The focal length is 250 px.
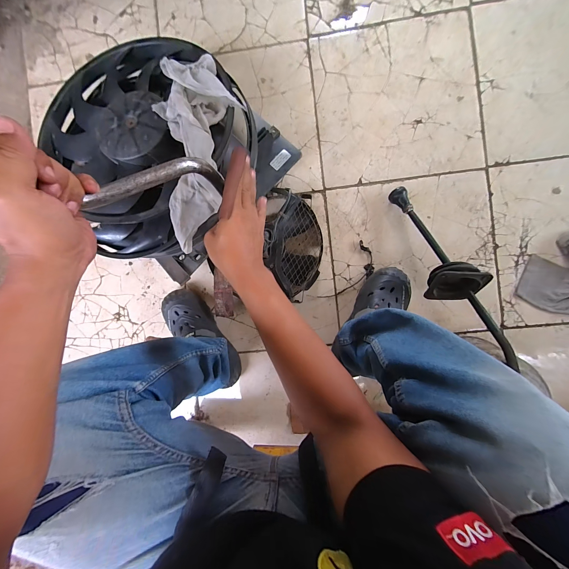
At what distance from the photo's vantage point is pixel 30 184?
0.181 meters

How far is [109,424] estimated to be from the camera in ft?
0.907

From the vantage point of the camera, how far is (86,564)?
0.832ft

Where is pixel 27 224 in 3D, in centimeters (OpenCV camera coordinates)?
(-18.9, -4.4, 18.2)

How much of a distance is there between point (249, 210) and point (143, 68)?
0.439m

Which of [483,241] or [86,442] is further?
[483,241]

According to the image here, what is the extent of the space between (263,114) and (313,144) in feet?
0.492

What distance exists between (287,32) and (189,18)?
0.259m

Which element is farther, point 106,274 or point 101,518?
point 106,274

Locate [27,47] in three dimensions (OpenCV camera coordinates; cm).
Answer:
(-68.9, -63.5, 66.5)

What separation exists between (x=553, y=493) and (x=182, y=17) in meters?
1.048

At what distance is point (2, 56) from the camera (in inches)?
26.38

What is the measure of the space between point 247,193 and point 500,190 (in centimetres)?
63.4

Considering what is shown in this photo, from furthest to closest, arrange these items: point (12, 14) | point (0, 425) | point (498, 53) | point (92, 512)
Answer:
point (12, 14) > point (498, 53) > point (92, 512) > point (0, 425)

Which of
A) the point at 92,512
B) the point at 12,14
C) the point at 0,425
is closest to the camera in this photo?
the point at 0,425

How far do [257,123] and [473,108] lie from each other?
1.679 ft

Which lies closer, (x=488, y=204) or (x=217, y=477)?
(x=217, y=477)

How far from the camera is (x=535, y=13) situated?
563 mm

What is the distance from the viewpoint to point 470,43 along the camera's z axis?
58.1cm

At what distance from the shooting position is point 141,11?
2.103ft

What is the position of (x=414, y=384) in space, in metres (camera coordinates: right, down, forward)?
(0.161, 0.124, 0.308)

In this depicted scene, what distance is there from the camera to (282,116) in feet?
2.097

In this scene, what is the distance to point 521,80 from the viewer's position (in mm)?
579
